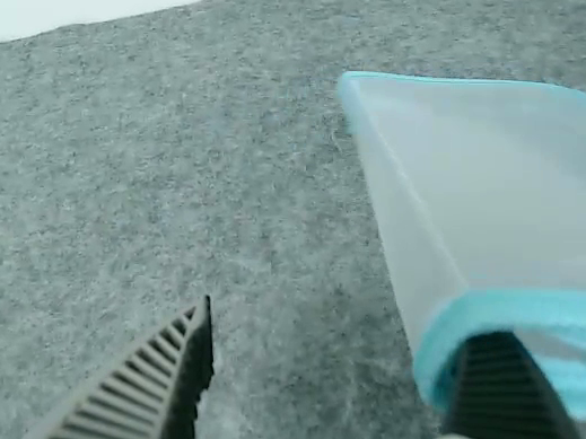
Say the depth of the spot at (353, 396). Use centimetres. Around 20.9 centimetres.
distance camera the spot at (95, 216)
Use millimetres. Roughly 274 millimetres from the viewpoint.
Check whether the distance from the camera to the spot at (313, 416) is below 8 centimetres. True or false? false
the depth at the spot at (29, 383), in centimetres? Looks like 22.1 centimetres.
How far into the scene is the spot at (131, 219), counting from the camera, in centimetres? Its depth is about 27.1 centimetres.
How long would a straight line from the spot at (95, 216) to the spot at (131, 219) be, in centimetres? It comes to 2.1 centimetres.
